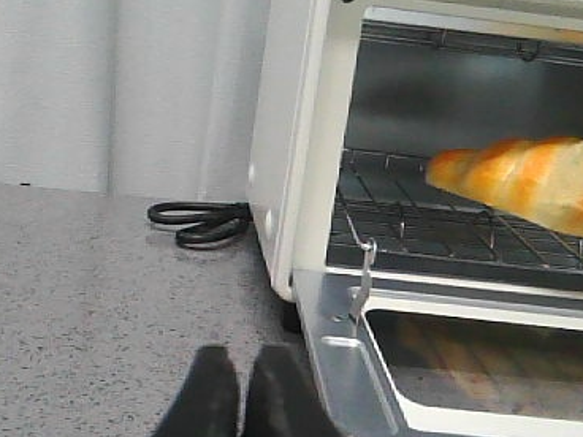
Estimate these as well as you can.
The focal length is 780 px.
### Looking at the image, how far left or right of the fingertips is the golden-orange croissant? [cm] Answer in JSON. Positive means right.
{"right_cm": 17.4}

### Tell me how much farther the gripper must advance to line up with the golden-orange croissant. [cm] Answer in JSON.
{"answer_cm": 28.1}

